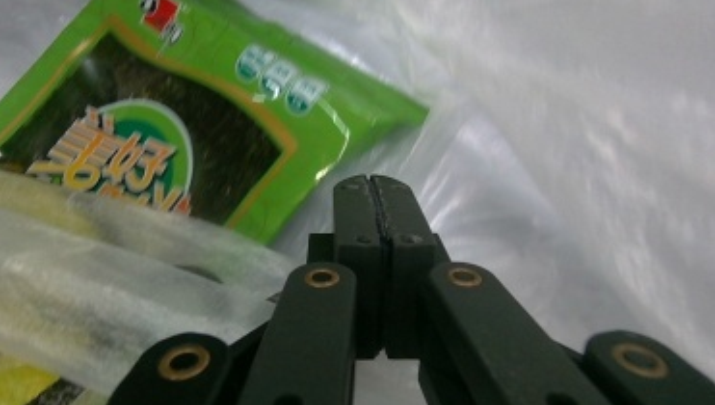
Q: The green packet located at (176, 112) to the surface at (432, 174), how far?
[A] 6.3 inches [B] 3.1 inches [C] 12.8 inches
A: [B] 3.1 inches
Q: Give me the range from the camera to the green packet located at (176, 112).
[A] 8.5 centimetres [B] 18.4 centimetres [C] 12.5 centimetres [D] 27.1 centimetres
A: [C] 12.5 centimetres
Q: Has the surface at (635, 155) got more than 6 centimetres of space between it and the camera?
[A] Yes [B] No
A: [A] Yes
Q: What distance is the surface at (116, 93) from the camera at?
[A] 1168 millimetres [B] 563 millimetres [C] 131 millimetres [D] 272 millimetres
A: [C] 131 millimetres
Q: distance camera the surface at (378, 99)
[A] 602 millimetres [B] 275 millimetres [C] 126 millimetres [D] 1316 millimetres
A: [C] 126 millimetres
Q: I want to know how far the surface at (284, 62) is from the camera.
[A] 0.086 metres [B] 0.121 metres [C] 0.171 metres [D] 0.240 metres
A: [B] 0.121 metres
